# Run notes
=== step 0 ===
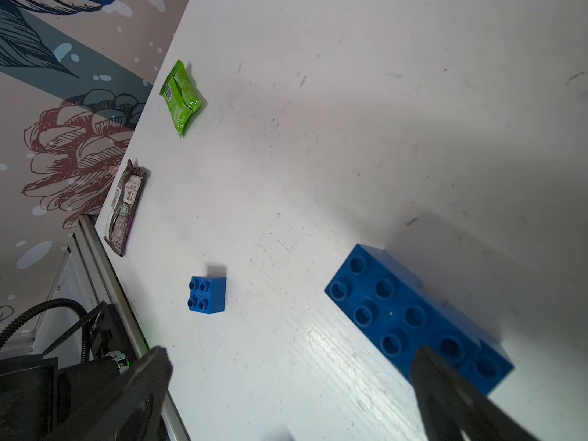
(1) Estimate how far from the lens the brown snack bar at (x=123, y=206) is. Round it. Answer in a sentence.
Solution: The range from the camera to the brown snack bar at (x=123, y=206) is 36 centimetres.
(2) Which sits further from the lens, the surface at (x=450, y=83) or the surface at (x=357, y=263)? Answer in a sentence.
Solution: Of the two, the surface at (x=357, y=263) and the surface at (x=450, y=83), the farther is the surface at (x=450, y=83).
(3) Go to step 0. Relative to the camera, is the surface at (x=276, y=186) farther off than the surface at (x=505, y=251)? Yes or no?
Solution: Yes
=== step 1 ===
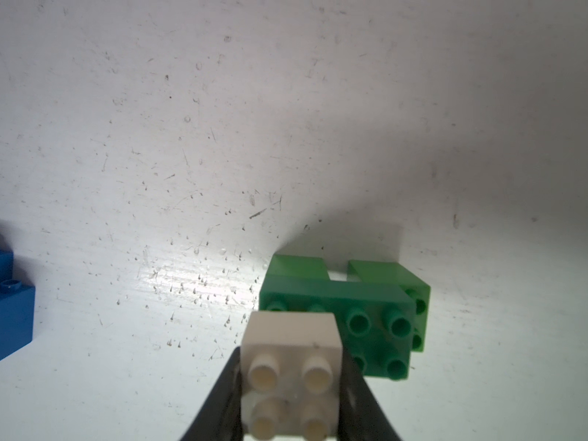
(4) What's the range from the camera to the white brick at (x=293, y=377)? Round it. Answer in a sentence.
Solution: The camera sees the white brick at (x=293, y=377) at a depth of 8 centimetres.
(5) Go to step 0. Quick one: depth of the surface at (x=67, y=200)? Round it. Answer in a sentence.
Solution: The distance from the camera to the surface at (x=67, y=200) is 45 centimetres.
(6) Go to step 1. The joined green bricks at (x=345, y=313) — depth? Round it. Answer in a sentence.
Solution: From where the picture was taken, the joined green bricks at (x=345, y=313) is about 10 centimetres away.
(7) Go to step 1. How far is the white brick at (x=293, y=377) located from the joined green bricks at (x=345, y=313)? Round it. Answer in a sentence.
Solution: A straight line from the white brick at (x=293, y=377) to the joined green bricks at (x=345, y=313) would be 4 centimetres long.
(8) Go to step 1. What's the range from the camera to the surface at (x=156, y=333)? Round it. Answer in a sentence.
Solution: The camera sees the surface at (x=156, y=333) at a depth of 16 centimetres.
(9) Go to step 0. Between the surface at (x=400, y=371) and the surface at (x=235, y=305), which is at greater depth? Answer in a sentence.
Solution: Ranking the surface at (x=400, y=371) and the surface at (x=235, y=305) by depth, the farther comes out as the surface at (x=235, y=305).
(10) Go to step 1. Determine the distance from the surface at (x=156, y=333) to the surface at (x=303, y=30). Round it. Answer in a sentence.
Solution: Measured point to point, the surface at (x=156, y=333) and the surface at (x=303, y=30) are 20 centimetres apart.
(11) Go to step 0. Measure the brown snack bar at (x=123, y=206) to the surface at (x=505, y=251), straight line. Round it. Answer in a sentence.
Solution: The estimated distance from the surface at (x=505, y=251) to the brown snack bar at (x=123, y=206) is 43 centimetres.
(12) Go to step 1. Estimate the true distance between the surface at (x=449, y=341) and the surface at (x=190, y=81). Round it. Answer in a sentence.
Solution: Taking depth into account, the surface at (x=449, y=341) and the surface at (x=190, y=81) are 22 centimetres apart.
